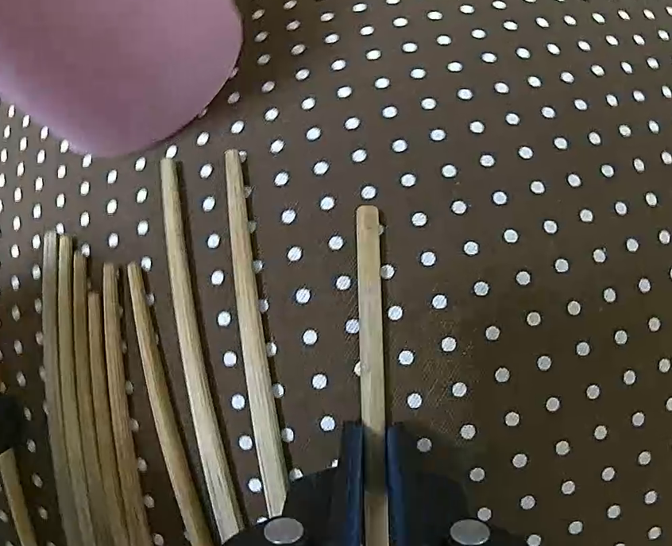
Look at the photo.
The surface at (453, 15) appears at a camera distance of 14.7 centimetres.
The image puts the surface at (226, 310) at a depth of 13.4 centimetres.
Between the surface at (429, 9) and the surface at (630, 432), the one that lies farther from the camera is the surface at (429, 9).
